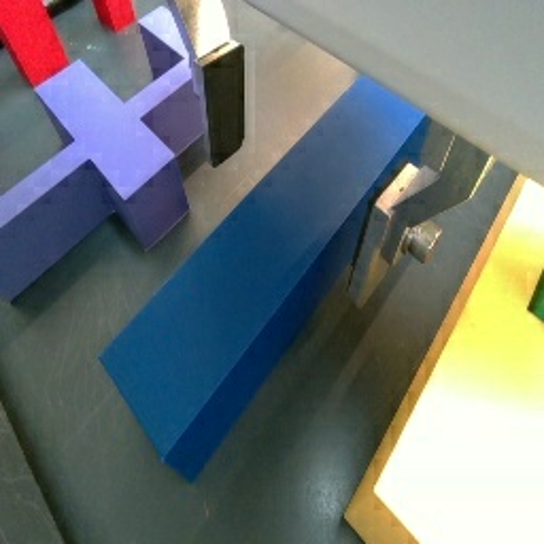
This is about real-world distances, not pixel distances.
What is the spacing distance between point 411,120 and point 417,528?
0.132 metres

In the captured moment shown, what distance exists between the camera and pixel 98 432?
13.8cm

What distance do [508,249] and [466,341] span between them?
31mm

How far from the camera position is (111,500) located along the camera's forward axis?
0.417 ft

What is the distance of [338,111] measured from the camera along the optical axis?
0.160 m

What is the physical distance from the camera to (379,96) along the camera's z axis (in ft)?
0.537

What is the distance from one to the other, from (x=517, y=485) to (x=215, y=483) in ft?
0.316

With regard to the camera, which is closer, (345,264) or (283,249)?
(283,249)

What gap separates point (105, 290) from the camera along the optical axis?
168mm

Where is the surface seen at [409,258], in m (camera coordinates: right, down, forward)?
(0.072, -0.006, 0.167)

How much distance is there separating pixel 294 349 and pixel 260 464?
0.128 feet

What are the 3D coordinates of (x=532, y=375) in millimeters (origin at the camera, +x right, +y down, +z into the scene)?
(70, 20, 86)

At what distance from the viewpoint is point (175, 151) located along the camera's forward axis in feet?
0.670

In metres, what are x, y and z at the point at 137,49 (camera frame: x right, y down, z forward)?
(-0.102, -0.133, 0.261)

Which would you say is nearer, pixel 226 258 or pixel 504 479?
pixel 504 479

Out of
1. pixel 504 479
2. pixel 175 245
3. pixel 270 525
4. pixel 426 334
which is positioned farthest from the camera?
pixel 175 245

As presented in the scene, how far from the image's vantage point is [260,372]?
0.436ft

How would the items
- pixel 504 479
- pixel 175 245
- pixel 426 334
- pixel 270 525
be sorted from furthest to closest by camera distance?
pixel 175 245, pixel 426 334, pixel 270 525, pixel 504 479

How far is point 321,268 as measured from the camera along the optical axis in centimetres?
13.6

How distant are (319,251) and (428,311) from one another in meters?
0.064

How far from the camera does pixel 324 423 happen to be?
135 mm

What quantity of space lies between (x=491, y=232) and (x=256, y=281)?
117mm

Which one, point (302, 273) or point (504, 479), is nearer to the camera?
point (504, 479)
